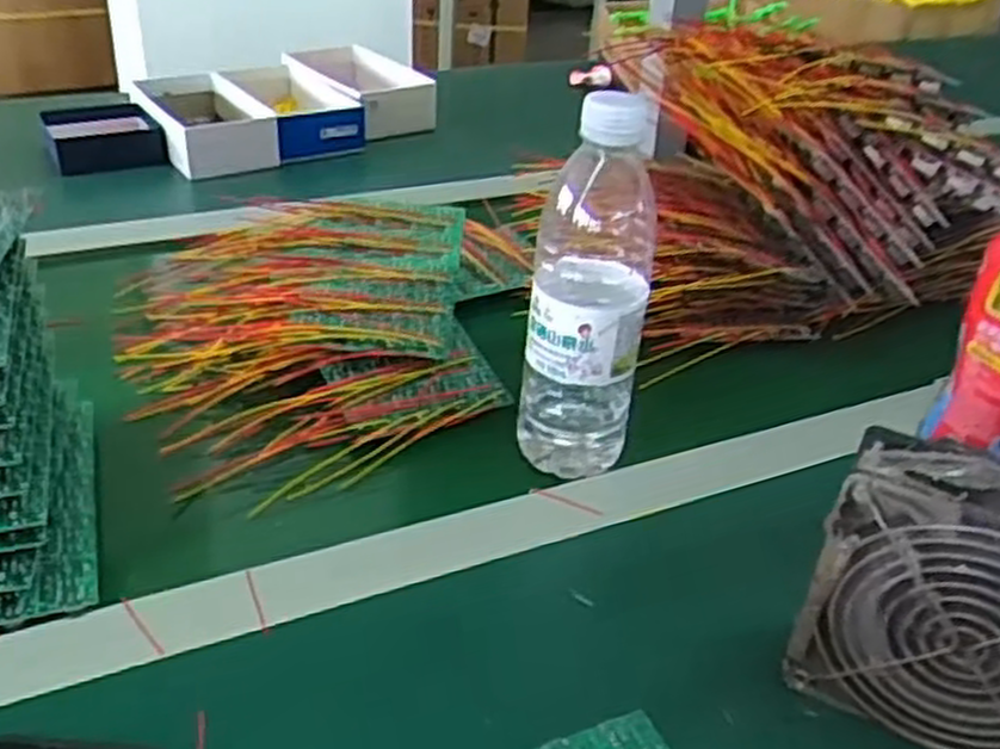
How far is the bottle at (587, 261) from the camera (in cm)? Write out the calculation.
Endpoints: (612, 90), (570, 478)
Actual span ≈ 21.2 cm
Apparent span = sqrt((612 - 570)^2 + (478 - 90)^2) = 390 px
Focal length ≈ 960 px
Distance from the camera = focal length * actual span / apparent span = 960 * 21.2 / 390 = 52.2 cm
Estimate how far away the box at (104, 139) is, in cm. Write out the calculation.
Endpoints: (47, 144), (162, 131)
Actual span ≈ 11.2 cm
Apparent span = sqrt((162 - 47)^2 + (144 - 131)^2) = 116 px
Distance from the camera = focal length * actual span / apparent span = 960 * 11.2 / 116 = 92.7 cm
